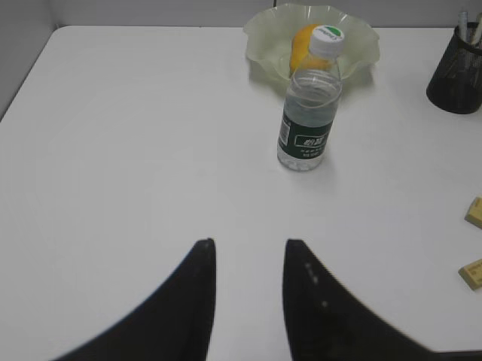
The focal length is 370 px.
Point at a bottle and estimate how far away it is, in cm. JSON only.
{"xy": [313, 92], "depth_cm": 37.2}
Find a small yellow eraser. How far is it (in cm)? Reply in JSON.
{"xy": [471, 272], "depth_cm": 36.3}
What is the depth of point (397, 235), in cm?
39.9
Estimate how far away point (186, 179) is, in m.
0.442
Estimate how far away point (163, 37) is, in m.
0.658
